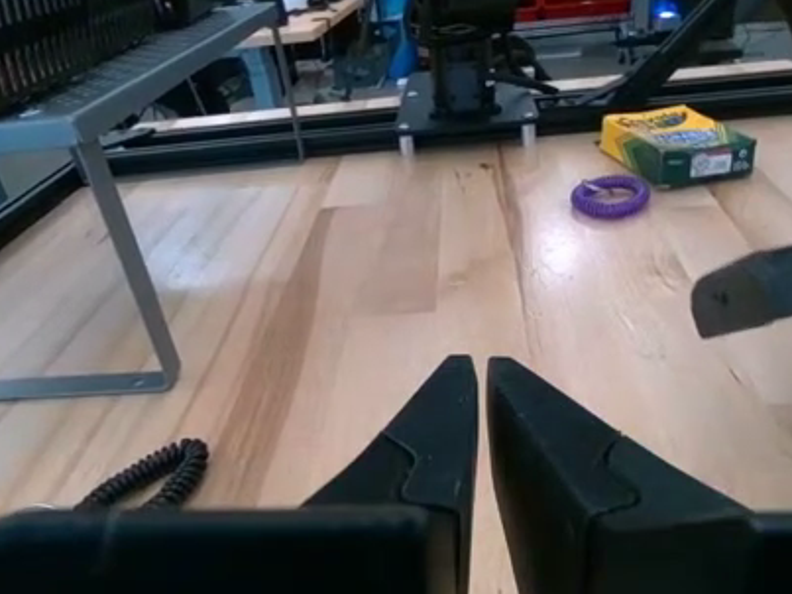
1. After a horizontal flip of this frame, like a selfie preview, where would the yellow-and-green crayon box located at (675, 144) appear: right or left?
A. right
B. left
B.
2. Would the yellow-and-green crayon box located at (675, 144) appear on the left or right if this photo were shown unmirrored?
A. left
B. right
B.
